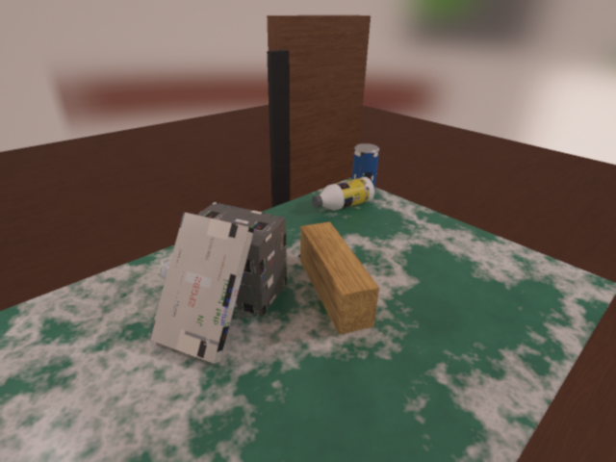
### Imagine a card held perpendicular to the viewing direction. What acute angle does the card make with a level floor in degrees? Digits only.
59

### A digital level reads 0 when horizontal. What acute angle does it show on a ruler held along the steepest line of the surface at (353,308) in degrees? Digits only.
90

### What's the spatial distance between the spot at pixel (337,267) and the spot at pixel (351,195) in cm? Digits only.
35.9

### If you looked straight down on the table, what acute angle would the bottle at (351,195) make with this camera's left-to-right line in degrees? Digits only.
30

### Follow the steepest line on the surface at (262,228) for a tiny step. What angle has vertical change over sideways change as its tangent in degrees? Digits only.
0

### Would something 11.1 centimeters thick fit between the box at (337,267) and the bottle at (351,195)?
Yep.

